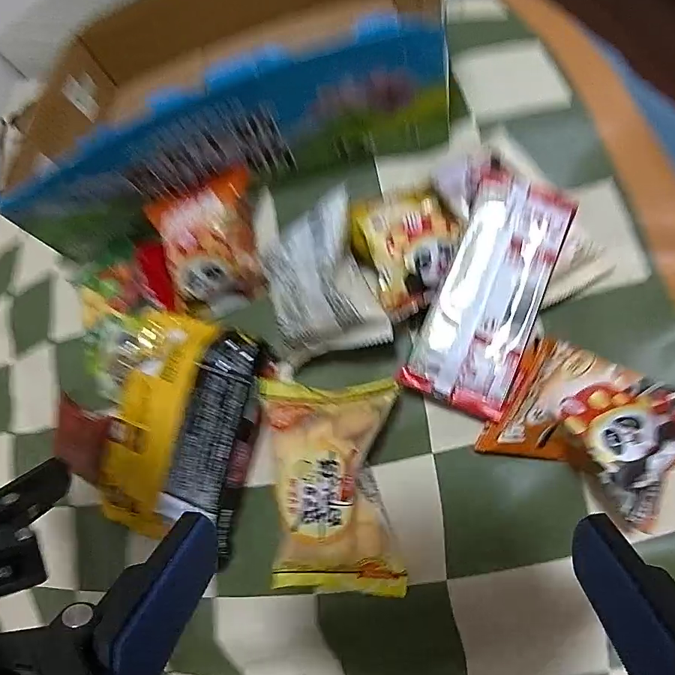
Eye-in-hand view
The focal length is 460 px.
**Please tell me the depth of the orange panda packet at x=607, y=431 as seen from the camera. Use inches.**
~7.5in

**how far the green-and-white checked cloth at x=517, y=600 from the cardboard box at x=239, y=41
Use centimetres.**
~50.6cm

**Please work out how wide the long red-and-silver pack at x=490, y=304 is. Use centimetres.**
~5.0cm

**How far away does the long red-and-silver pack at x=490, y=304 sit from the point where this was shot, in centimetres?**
~23.2cm

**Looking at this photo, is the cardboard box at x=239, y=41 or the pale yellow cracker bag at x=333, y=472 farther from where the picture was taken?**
the cardboard box

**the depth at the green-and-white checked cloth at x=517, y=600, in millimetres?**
~204mm

